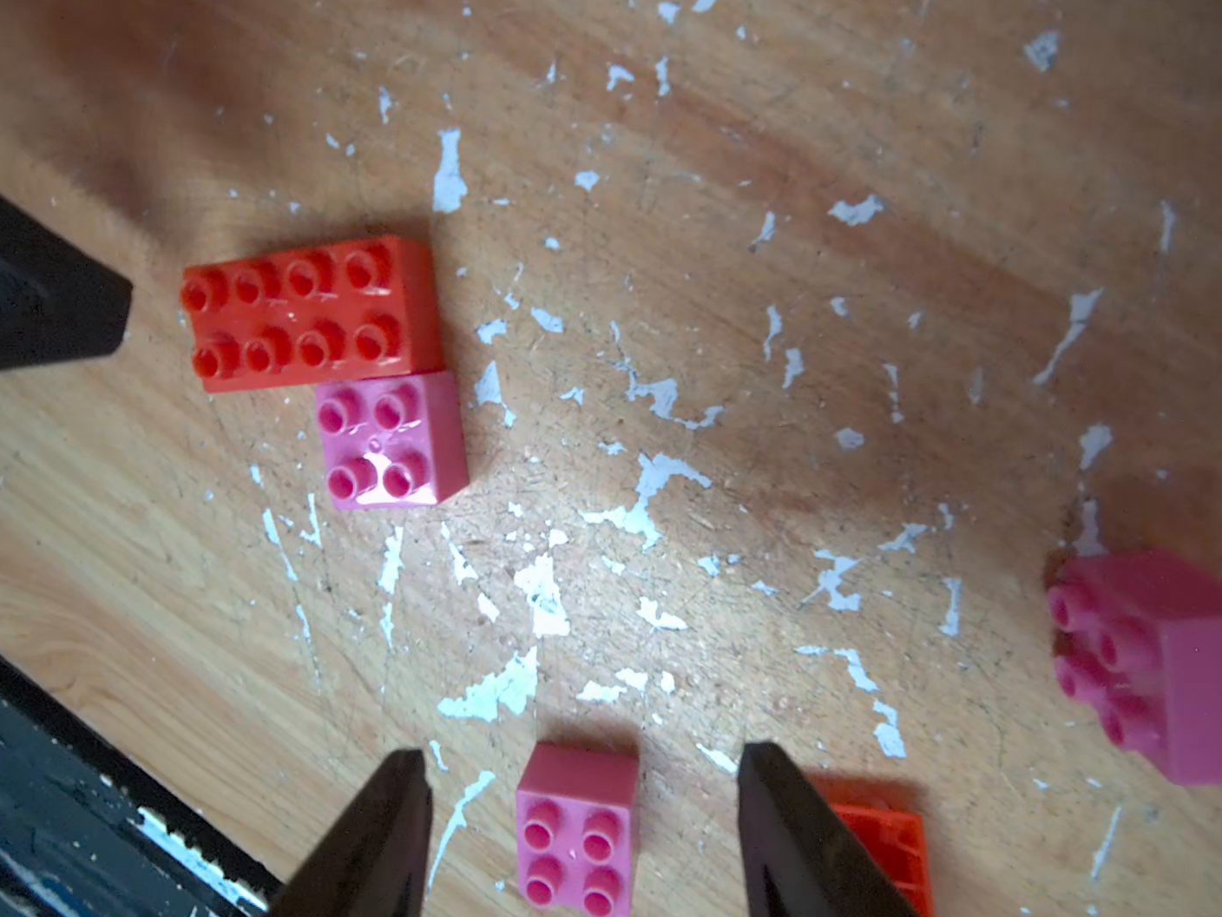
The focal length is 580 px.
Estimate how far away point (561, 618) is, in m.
0.171
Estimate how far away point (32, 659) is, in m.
0.222
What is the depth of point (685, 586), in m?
0.161
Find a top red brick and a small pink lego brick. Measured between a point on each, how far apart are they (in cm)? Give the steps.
Top red brick: at (308, 315), depth ≈ 15.1 cm
Small pink lego brick: at (1182, 648), depth ≈ 10.8 cm
Difference in the image plane ≈ 19.5 cm
Depth difference = 15.1 − 10.8 = 4.3 cm
Distance = √(difference in the image plane² + depth difference²) = √(19.5² + 4.3²) = 20.0 cm
